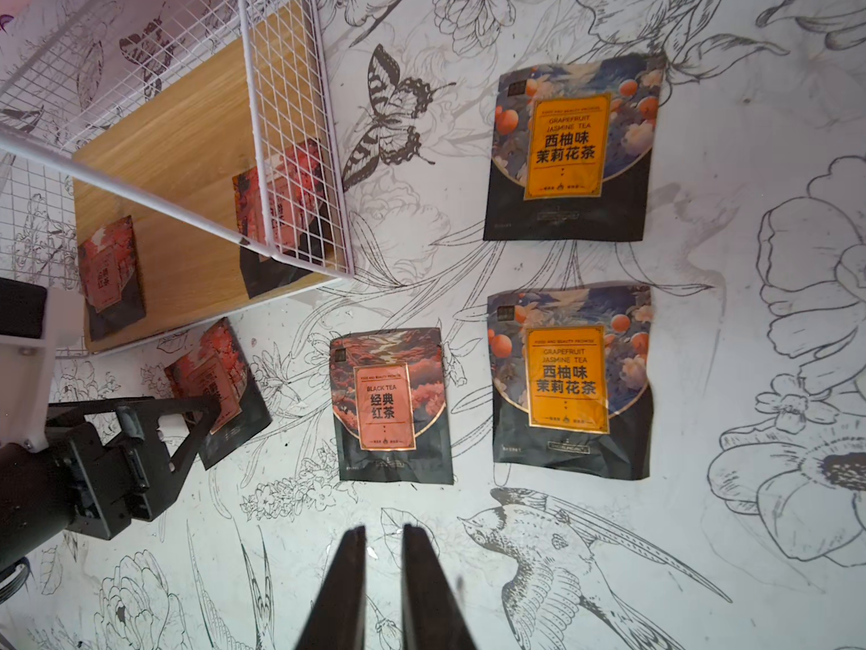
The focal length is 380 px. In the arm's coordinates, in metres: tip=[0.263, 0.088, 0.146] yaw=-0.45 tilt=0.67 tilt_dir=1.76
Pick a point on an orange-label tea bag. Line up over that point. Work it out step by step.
Orange-label tea bag: at (563, 353)
Spot straight below the gripper: (486, 443)
Error right in the image ~ 0.041 m
Error up in the image ~ 0.049 m
Image right, in the arm's axes = (cos(yaw), sin(yaw)) = (cos(-0.45), sin(-0.45)) = (0.900, -0.435)
Image up, in the arm's axes = (-sin(yaw), cos(yaw)) = (0.435, 0.900)
Move = error right * image right + error up * image up = 0.041 * (0.900, -0.435) + 0.049 * (0.435, 0.900) = (0.058, 0.026) m
New position = tip + move = (0.263, 0.088) + (0.058, 0.026) = (0.321, 0.114) m
Length of the move = sqrt(0.058**2 + 0.026**2) = 0.064 m
Lined up before the move (within 0.02 m)? 0.064 >= 0.02, so no
